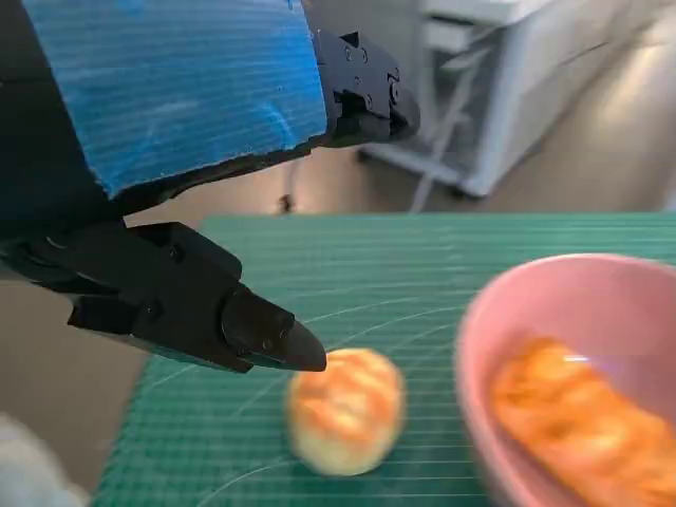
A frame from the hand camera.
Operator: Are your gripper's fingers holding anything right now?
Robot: No, they're empty.
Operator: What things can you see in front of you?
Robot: I can see my black gripper with blue tape on it, a round bun, a green mat, and a pink bowl with a long bread-like item inside.
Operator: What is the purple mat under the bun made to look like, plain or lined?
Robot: The mat is green, not purple, and it has lines on it.
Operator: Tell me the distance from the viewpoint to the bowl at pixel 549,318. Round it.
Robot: 27 cm
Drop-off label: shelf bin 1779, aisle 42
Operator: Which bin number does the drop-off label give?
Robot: The label gives shelf bin 1779.
